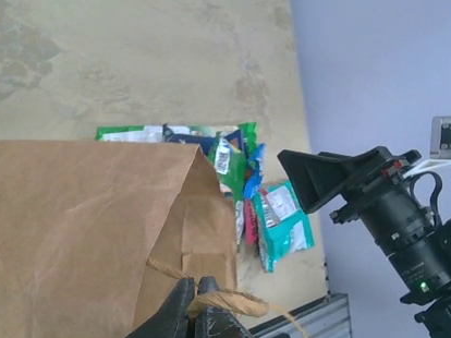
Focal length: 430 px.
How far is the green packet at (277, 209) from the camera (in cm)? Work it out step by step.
Real span ≈ 12.2 cm
Edges: (271, 184), (288, 253)
Apparent span = √((288 − 271)² + (253 − 184)²) = 71 px
Depth = focal length × real span / apparent span = 430 × 12.2 / 71 = 73.9 cm
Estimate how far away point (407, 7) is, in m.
0.72
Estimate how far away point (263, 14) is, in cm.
78.2
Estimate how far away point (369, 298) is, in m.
0.85
